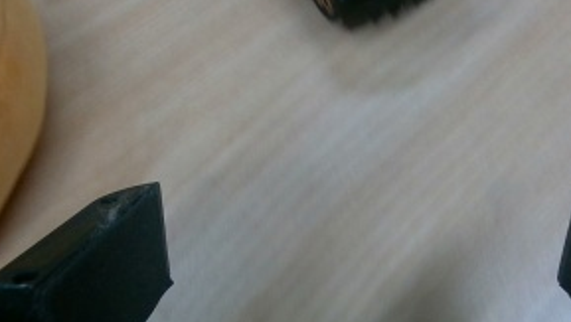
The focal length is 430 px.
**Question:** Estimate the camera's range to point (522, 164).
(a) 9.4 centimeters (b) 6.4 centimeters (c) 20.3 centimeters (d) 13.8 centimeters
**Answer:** (d) 13.8 centimeters

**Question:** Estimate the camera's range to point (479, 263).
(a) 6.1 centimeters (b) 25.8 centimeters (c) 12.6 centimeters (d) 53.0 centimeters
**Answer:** (c) 12.6 centimeters

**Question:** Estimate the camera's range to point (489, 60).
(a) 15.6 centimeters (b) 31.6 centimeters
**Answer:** (a) 15.6 centimeters

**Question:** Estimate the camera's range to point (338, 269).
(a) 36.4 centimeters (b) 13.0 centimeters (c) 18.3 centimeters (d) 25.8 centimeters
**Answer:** (b) 13.0 centimeters

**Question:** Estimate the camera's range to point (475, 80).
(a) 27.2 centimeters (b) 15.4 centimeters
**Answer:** (b) 15.4 centimeters

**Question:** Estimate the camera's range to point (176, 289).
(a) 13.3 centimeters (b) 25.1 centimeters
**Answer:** (a) 13.3 centimeters

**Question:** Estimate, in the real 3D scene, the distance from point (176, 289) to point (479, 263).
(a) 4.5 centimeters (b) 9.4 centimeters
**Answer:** (b) 9.4 centimeters

